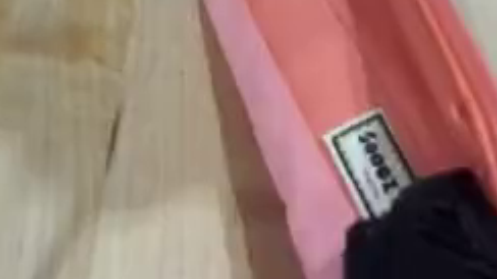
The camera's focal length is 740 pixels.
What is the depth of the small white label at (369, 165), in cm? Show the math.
True size ~ 1.8 cm
Edge pixels: (344, 178), (400, 151)
Size in the image = sqrt((400 - 344)**2 + (178 - 151)**2) = 62 px
Distance = focal length * true size / size in the image = 740 * 1.8 / 62 = 21.5 cm
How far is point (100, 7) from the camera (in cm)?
31.1
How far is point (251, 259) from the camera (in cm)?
26.4
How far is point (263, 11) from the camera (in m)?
0.262
